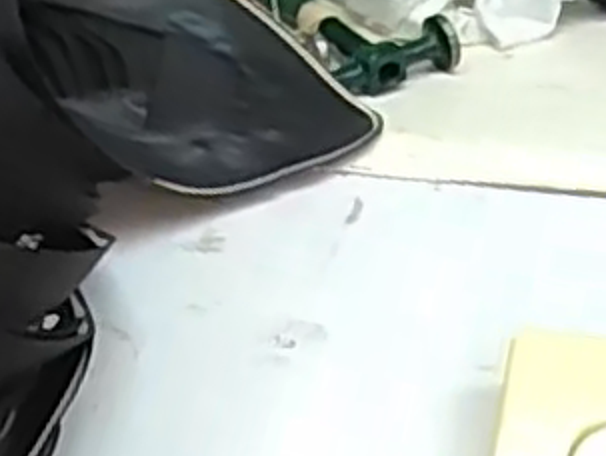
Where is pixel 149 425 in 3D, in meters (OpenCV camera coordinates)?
(-0.064, 0.082, 0.507)

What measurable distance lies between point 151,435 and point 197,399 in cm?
2.6

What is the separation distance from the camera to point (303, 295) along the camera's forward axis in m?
0.571

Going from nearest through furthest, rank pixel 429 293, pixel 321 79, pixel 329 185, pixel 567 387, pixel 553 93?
1. pixel 567 387
2. pixel 429 293
3. pixel 329 185
4. pixel 321 79
5. pixel 553 93

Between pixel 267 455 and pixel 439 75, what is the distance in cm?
45.2

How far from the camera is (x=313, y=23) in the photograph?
91.0 cm

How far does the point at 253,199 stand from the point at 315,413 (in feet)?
0.528

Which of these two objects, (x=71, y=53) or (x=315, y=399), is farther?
(x=71, y=53)

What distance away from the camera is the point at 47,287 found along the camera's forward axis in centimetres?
50.3

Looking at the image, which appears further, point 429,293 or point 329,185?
point 329,185

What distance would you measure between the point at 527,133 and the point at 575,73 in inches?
3.81

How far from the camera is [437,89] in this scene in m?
0.855

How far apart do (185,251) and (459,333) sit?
15.0 cm

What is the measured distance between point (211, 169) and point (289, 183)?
0.137 feet

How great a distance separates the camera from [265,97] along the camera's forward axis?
26.92 inches

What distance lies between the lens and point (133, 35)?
2.298 ft

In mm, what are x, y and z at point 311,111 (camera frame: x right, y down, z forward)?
(5, -65, 680)

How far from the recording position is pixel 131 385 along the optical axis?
52.7 centimetres

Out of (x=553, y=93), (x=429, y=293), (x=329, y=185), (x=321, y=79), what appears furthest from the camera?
(x=553, y=93)

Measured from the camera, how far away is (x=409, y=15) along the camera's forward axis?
0.907 m

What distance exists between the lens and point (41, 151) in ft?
1.868

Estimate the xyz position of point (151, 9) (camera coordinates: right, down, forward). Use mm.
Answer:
(-88, -127, 715)

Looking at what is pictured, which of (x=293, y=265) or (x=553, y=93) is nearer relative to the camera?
(x=293, y=265)
